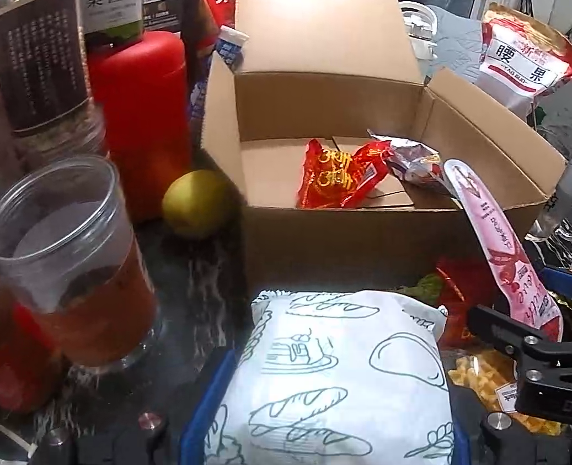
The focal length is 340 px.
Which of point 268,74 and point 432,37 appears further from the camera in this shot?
point 432,37

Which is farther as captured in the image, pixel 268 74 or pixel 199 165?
pixel 268 74

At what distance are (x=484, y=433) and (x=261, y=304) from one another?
86 mm

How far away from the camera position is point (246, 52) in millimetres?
340

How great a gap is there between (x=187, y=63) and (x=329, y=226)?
0.276 metres

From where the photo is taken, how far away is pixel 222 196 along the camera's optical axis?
25.6cm

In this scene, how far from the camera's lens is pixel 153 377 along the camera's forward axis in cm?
18.8

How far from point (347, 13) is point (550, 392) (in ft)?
1.481

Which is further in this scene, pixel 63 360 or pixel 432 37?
pixel 432 37

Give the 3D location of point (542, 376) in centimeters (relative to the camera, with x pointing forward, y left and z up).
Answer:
(9.8, -10.3, -5.7)

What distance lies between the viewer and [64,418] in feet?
0.516

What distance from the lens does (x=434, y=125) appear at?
36.8 cm

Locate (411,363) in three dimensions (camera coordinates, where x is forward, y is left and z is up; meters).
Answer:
(0.085, -0.035, -0.036)

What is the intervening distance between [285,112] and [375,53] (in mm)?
137

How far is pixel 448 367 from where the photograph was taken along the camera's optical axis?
0.193 meters

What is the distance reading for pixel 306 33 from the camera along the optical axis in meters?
0.358

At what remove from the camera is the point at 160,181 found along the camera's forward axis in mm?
266

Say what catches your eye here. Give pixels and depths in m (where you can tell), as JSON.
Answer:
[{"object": "white bread packet", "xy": [341, 404], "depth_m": 0.075}, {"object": "cardboard box", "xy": [377, 244], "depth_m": 0.199}, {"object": "jars", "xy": [29, 51]}, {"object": "orange snack bag", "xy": [338, 172], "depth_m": 0.294}, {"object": "open plastic cup", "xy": [68, 267], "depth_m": 0.129}]
